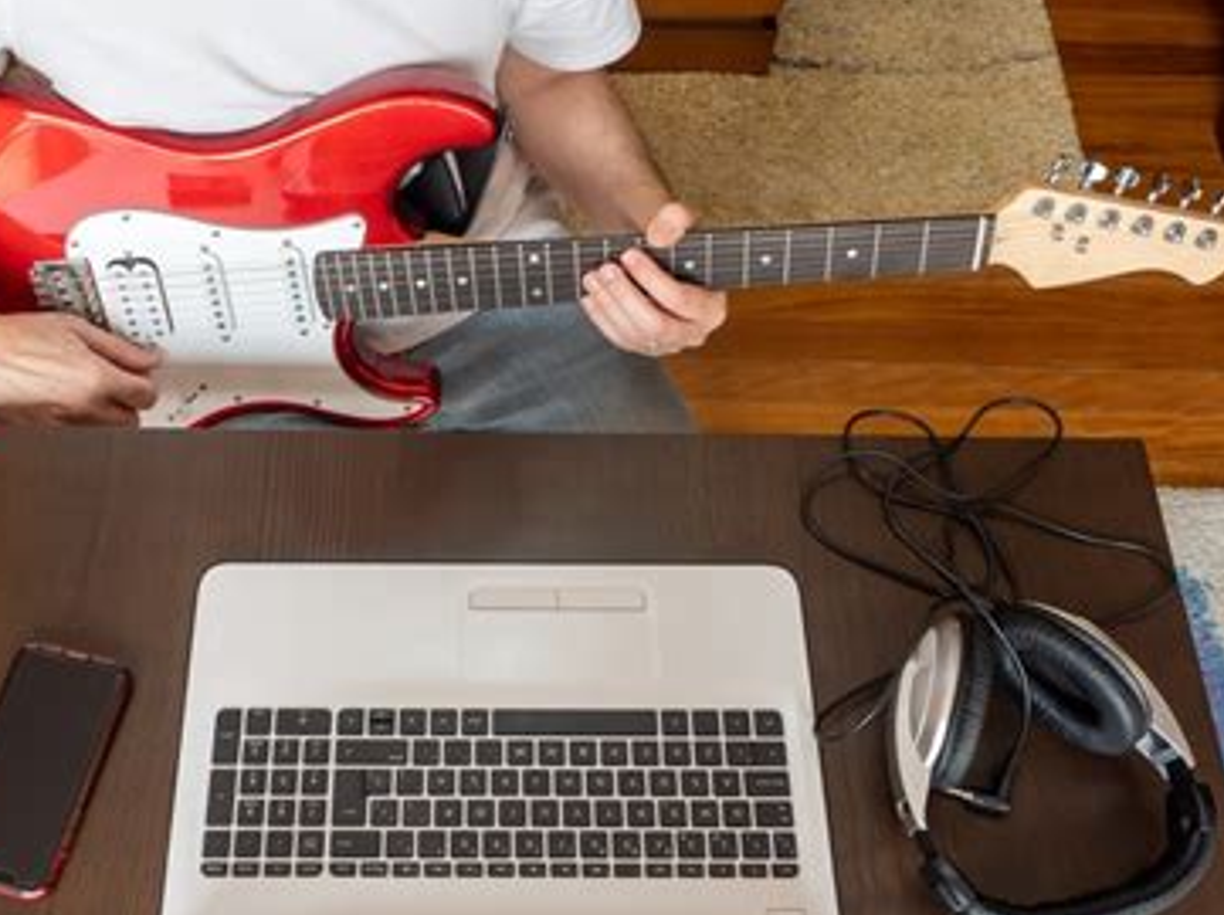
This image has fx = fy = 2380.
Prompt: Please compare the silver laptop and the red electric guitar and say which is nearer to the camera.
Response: silver laptop

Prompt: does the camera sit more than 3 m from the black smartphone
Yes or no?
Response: No.

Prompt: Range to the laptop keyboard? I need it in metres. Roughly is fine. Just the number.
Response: 1.4

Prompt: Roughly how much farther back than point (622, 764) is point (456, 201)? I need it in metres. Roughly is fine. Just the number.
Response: 0.4

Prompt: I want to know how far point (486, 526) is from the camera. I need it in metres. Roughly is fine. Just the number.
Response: 1.5

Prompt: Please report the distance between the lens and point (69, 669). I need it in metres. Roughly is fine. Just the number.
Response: 1.4

